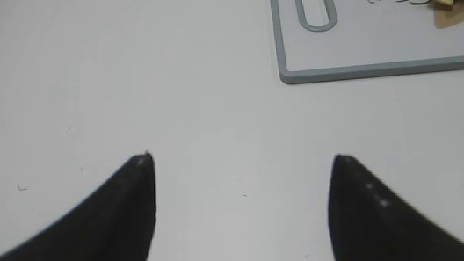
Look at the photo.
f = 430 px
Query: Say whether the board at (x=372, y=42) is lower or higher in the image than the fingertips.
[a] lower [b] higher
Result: [b] higher
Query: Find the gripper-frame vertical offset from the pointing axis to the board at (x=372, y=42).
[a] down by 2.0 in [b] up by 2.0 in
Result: [a] down by 2.0 in
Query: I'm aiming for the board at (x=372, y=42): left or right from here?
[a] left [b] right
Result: [b] right
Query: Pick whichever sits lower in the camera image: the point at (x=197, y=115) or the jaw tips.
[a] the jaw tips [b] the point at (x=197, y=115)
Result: [a] the jaw tips
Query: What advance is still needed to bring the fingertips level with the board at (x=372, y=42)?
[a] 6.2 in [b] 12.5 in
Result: [b] 12.5 in
